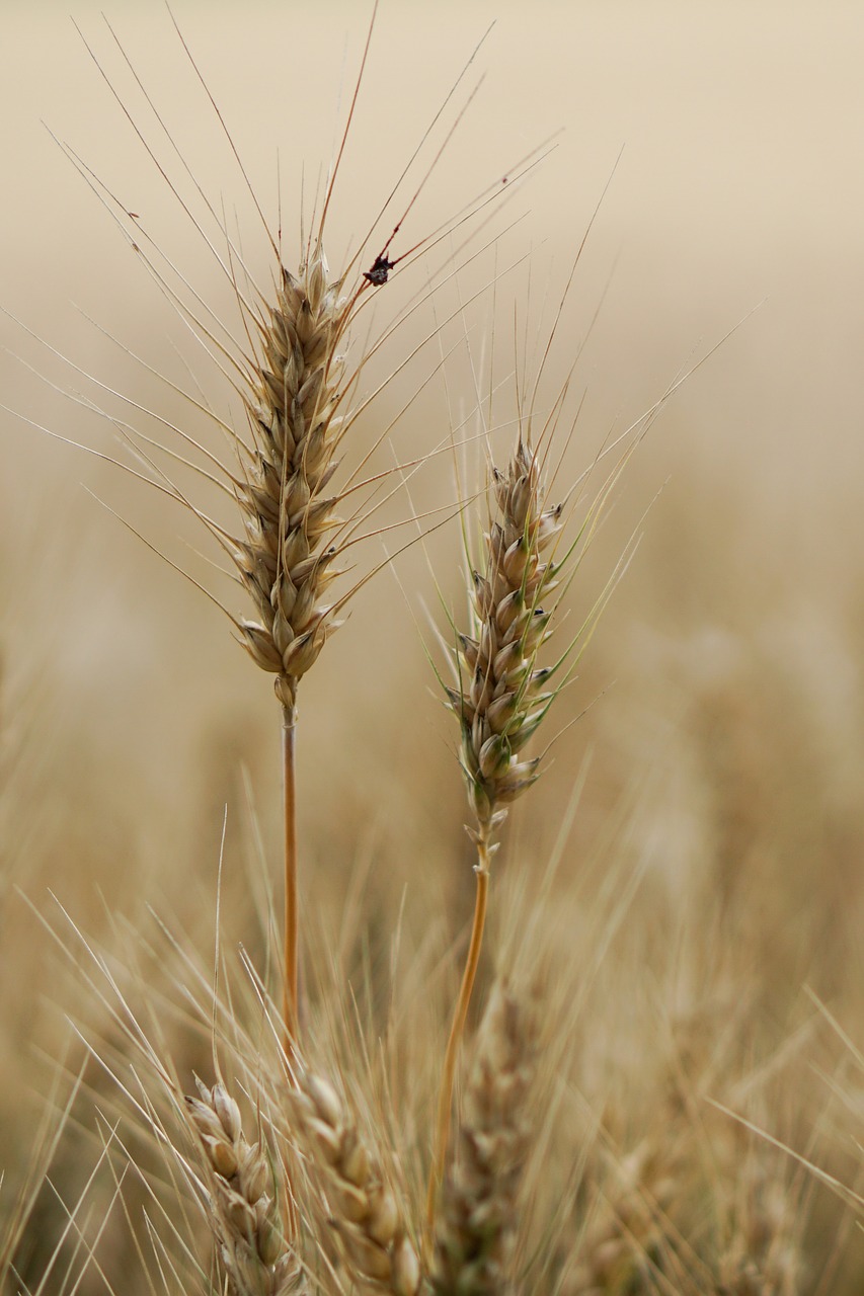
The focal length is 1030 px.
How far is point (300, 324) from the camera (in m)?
0.203
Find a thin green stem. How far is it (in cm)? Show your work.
Pixel: (456, 1036)
Edge pixels: (428, 1262), (486, 837)
Span in pixels = √((486 - 428)² + (1262 - 837)²) = 429 px
Actual span ≈ 8.6 cm
Depth = focal length · actual span / span in pixels = 1030 · 8.6 / 429 = 20.6 cm
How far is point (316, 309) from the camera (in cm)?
20.5
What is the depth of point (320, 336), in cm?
20.4
